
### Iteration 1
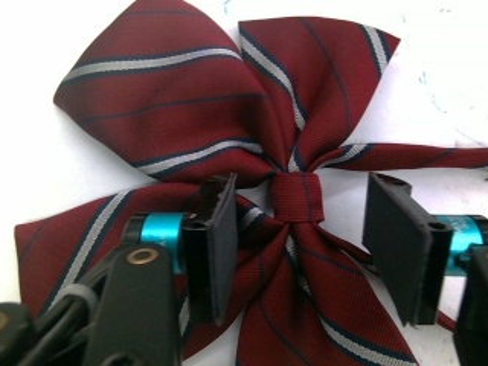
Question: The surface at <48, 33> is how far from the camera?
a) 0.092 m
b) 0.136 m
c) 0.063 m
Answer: b

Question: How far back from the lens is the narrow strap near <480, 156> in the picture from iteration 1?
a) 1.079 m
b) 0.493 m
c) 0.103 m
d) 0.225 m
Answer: c

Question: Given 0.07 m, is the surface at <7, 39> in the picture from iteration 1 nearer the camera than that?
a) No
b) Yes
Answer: a


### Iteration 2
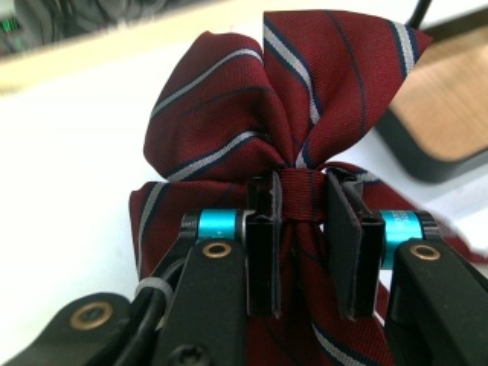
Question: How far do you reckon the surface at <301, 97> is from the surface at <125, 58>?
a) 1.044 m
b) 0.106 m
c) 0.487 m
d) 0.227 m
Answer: d

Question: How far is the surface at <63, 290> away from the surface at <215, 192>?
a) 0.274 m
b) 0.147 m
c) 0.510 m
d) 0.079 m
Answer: b


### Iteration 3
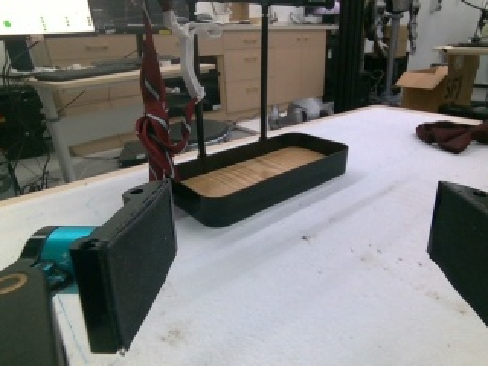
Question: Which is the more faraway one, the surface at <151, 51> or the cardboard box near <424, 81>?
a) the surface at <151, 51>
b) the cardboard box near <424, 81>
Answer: b

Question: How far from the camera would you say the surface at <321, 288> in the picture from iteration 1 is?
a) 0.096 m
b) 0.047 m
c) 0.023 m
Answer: a

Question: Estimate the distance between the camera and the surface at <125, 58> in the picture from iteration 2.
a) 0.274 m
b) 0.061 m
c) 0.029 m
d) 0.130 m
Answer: a


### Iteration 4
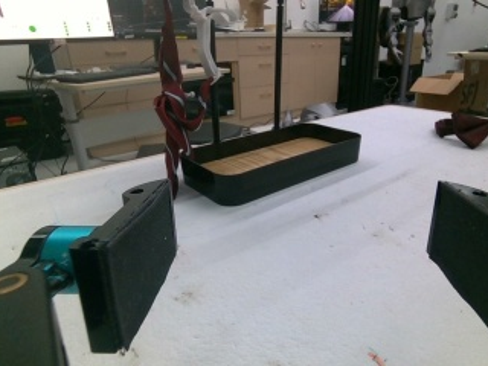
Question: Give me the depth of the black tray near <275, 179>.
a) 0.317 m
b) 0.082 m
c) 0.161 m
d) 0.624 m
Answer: a

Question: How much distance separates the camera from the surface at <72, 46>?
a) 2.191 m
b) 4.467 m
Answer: a

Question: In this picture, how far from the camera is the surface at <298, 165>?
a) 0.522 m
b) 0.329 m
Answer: b


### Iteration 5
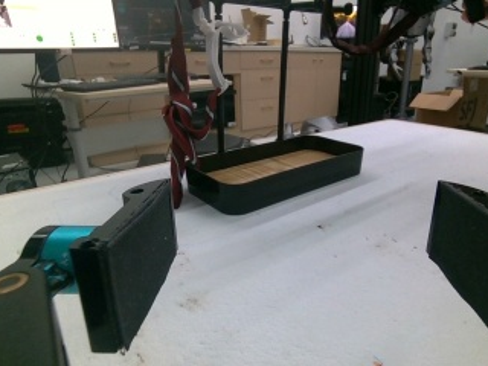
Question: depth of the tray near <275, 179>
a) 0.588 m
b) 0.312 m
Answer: b


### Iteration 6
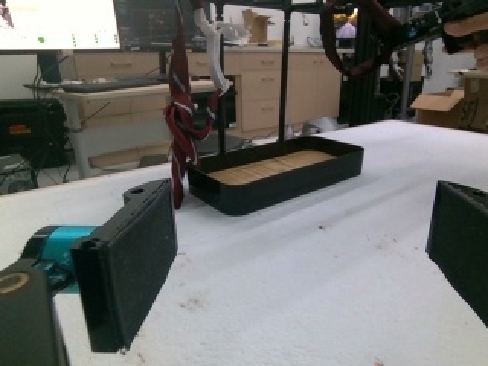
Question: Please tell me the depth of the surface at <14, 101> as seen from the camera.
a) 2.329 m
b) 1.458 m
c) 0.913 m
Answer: a

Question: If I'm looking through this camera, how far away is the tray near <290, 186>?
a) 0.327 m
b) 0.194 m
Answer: a

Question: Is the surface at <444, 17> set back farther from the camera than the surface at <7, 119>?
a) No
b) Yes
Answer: a

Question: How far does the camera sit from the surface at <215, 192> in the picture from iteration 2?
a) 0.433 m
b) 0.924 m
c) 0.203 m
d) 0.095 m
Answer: d

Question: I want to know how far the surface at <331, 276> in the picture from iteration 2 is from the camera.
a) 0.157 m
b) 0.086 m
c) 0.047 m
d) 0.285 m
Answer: b

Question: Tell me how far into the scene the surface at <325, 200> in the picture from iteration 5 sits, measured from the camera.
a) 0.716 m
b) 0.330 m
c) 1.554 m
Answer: b

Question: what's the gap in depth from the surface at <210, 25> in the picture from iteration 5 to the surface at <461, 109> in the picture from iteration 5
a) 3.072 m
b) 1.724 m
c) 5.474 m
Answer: b

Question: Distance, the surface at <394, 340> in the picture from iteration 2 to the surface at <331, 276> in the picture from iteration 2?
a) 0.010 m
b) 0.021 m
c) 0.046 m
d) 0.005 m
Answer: b

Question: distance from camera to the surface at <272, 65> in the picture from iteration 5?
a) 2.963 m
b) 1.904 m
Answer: a

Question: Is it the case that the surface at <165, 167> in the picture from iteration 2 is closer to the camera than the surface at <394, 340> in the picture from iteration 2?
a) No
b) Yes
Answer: a

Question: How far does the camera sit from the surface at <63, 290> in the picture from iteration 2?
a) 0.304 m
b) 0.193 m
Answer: b

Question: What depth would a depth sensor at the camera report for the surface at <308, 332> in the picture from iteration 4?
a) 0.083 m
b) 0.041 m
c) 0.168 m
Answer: c

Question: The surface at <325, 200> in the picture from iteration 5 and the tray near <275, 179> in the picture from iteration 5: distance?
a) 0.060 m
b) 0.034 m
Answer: a

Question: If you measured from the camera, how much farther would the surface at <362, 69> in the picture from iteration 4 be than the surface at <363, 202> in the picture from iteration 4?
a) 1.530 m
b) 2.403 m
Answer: a

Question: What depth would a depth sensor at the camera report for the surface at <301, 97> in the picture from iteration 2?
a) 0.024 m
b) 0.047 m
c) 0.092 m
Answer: c

